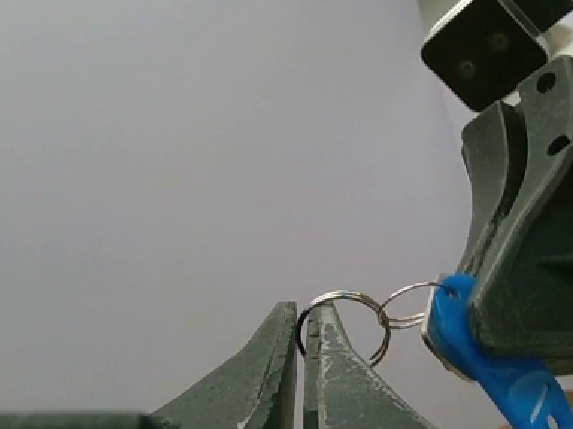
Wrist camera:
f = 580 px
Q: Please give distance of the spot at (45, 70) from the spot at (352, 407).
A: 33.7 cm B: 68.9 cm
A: B
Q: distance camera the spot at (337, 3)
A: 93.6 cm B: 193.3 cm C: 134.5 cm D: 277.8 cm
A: A
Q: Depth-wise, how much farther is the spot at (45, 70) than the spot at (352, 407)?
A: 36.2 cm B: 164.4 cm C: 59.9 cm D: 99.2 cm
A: C
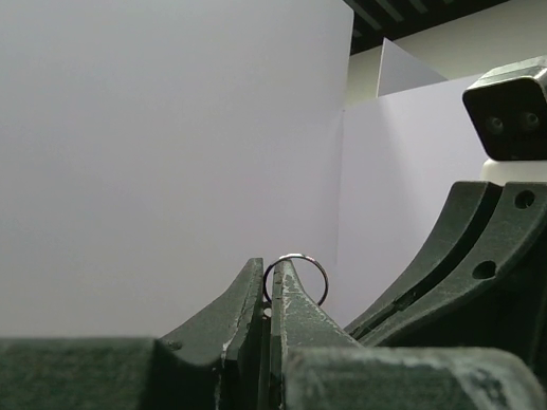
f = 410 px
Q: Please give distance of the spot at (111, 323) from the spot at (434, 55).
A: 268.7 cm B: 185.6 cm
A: A
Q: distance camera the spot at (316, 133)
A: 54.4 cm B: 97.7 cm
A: B
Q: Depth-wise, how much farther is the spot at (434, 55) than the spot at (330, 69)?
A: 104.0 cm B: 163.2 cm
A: B
